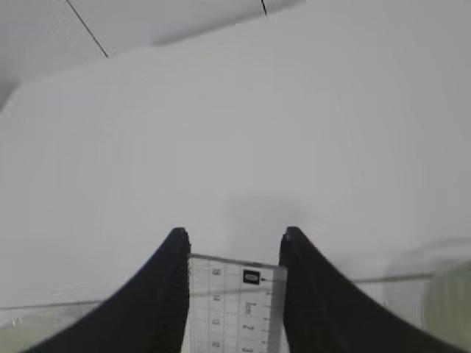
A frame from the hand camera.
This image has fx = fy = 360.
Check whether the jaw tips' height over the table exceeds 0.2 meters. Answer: Yes
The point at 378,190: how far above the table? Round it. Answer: The point at 378,190 is 0.00 meters above the table.
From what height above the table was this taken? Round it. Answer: The camera is 0.38 meters above the table.
